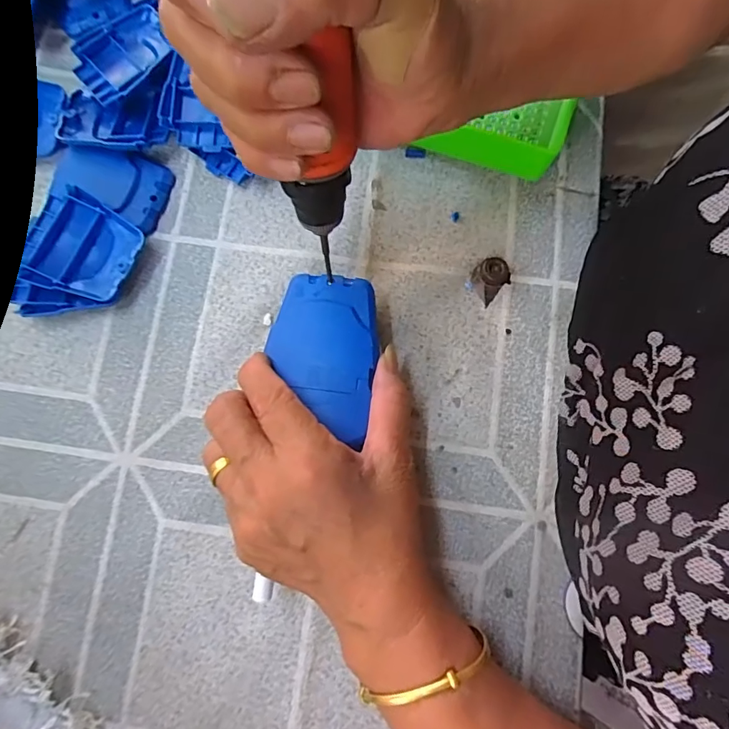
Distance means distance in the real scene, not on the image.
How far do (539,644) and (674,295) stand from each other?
0.626 ft

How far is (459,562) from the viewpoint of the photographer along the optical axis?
0.258m

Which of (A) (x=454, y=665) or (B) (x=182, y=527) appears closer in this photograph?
(A) (x=454, y=665)

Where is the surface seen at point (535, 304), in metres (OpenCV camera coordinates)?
(0.102, -0.035, 0.281)

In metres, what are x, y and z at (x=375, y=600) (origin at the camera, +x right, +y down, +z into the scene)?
(0.005, 0.101, 0.202)

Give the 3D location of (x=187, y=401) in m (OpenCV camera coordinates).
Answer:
(-0.102, 0.021, 0.271)

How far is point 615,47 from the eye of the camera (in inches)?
8.53

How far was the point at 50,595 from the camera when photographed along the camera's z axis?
0.252 metres

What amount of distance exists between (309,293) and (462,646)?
0.185 metres

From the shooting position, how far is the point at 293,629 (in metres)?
0.252

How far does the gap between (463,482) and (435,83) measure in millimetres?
195

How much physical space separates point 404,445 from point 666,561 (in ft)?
0.367

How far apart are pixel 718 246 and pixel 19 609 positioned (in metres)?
0.358

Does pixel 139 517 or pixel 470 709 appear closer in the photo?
pixel 470 709

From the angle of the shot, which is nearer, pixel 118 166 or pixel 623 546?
pixel 623 546

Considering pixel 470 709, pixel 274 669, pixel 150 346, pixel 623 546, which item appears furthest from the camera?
pixel 150 346

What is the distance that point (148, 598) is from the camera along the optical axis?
0.832ft

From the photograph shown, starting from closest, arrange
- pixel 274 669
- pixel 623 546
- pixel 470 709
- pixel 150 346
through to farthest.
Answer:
pixel 623 546
pixel 470 709
pixel 274 669
pixel 150 346

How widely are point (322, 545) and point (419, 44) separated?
0.185m

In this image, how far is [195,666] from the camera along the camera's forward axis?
0.248 meters

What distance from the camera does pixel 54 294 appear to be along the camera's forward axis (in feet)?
0.873

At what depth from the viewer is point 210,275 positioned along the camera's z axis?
28.7 cm

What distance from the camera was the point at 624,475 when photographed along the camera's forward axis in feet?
0.593
